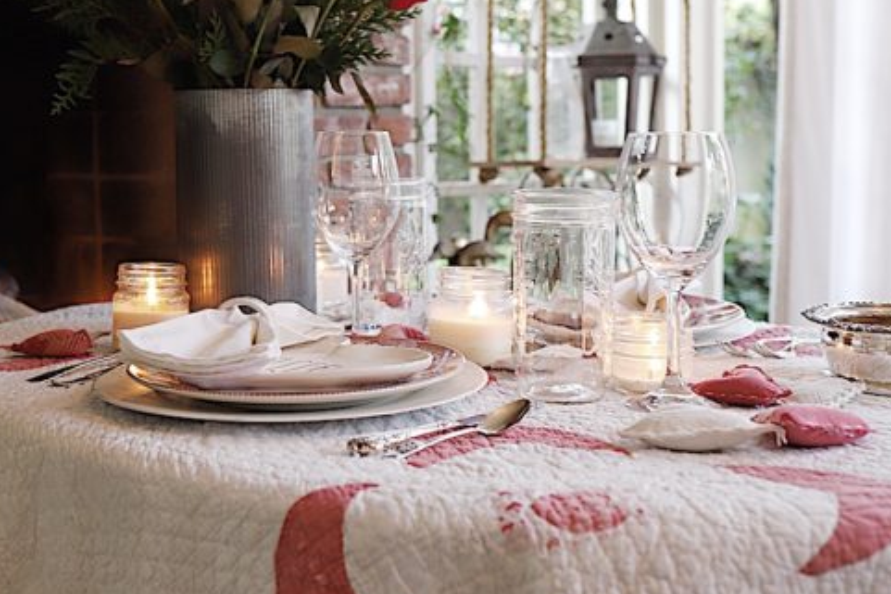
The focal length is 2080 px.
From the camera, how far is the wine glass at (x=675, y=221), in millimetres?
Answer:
Around 1586 millimetres.
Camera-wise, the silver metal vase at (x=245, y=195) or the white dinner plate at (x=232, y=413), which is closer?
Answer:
The white dinner plate.
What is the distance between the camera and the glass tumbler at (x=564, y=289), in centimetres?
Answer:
Around 167.9 centimetres.
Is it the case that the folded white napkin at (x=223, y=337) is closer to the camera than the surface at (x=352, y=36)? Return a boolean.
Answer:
True
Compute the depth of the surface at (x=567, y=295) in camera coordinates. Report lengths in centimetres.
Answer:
Around 168.4 centimetres.
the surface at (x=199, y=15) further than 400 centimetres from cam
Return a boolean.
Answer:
False
